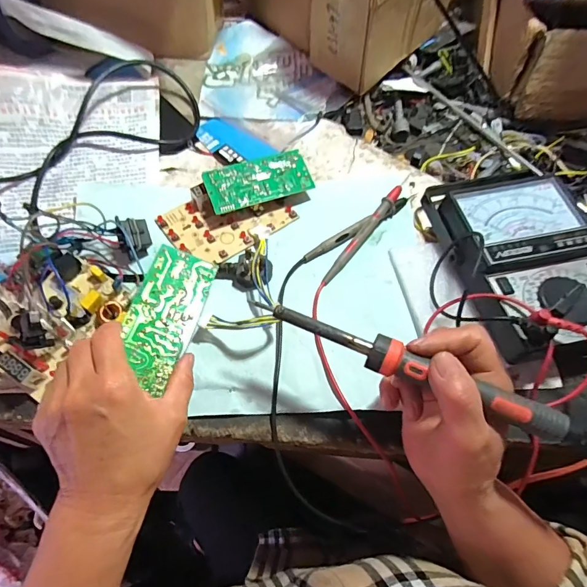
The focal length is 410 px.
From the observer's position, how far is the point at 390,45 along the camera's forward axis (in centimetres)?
50.0

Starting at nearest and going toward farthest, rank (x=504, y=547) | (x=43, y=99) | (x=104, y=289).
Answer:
(x=504, y=547), (x=104, y=289), (x=43, y=99)

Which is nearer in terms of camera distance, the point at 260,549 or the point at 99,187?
the point at 99,187

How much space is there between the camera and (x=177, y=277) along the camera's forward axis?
0.353m

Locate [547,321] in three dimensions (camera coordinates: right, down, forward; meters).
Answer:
(0.189, 0.023, 0.333)

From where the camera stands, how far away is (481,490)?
27.8 centimetres

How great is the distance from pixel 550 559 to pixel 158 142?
0.528 meters

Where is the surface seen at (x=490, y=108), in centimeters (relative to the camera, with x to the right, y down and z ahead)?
(22.1, -20.9, 51.6)

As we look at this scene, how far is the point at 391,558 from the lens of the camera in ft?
1.036

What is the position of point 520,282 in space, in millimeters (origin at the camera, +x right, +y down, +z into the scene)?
(188, -7, 372)

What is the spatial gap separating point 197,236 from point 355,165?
193 mm

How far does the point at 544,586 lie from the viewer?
0.962 feet

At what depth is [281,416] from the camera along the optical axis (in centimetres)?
33.9

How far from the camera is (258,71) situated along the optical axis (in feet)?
1.772

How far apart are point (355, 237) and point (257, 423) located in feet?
0.671

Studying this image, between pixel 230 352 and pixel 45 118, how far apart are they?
14.73 inches

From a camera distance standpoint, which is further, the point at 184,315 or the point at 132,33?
the point at 132,33

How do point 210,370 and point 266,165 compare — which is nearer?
point 210,370

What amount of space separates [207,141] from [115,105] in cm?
12.9

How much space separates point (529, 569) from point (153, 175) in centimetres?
48.9

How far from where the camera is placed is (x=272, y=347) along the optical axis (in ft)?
1.205

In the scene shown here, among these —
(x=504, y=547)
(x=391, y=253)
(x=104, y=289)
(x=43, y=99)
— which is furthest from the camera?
(x=43, y=99)

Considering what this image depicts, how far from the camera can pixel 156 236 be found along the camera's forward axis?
41.9 centimetres
